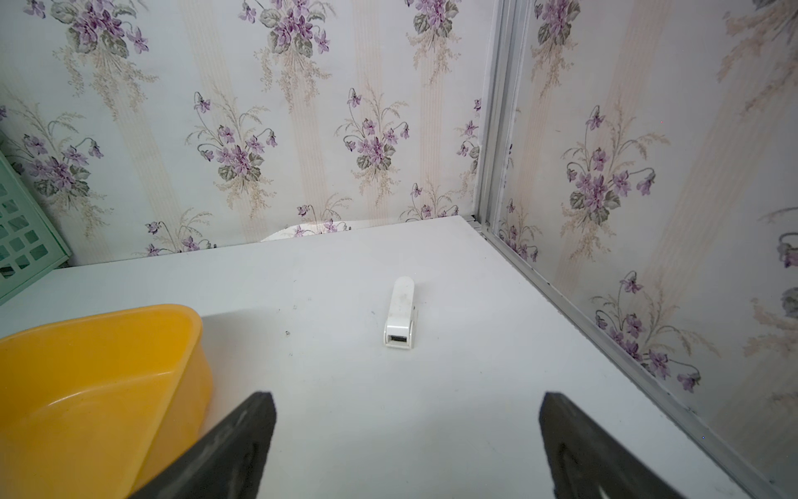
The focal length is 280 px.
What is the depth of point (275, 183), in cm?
48.5
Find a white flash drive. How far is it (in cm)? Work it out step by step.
Pixel: (401, 314)
Endpoints: (397, 347), (405, 276)
Span in the image = √((405 − 397)² + (347 − 276)²) = 71 px
True span ≈ 6.9 cm
Depth = focal length × true span ÷ span in the image = 280 × 6.9 ÷ 71 = 27.2 cm
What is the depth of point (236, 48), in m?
0.40
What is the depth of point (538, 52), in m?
0.42
